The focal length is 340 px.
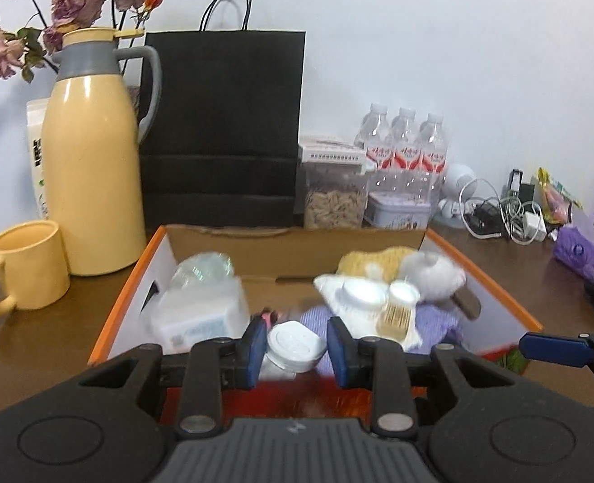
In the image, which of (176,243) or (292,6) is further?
(292,6)

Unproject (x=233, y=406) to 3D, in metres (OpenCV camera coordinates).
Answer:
(-0.037, 0.097, 0.178)

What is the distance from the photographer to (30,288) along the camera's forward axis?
0.937 feet

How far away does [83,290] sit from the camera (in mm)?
345

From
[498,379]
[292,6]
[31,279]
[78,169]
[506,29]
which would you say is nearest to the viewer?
[498,379]

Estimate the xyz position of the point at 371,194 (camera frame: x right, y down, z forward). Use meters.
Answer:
(0.136, -0.084, 0.597)

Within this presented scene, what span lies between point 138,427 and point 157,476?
1.4 cm

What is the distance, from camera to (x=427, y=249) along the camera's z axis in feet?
1.326

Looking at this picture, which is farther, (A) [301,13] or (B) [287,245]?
(A) [301,13]

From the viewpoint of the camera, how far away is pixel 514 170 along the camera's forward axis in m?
0.695

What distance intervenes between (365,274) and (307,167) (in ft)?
0.757

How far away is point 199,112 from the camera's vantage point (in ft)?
1.548

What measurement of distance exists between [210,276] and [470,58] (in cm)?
69.0

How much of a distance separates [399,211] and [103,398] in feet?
1.788

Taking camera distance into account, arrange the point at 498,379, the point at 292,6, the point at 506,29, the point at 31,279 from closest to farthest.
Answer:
the point at 498,379 → the point at 31,279 → the point at 292,6 → the point at 506,29

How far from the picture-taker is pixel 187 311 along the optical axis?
0.245 meters

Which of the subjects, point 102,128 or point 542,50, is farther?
point 542,50

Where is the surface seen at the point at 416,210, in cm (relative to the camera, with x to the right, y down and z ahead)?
(20.7, -5.4, 56.0)

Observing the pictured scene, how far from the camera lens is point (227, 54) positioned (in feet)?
1.453

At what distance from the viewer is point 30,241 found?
0.329m

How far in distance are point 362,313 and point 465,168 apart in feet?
1.698

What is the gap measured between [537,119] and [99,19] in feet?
3.224

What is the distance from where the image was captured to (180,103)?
46.2 cm
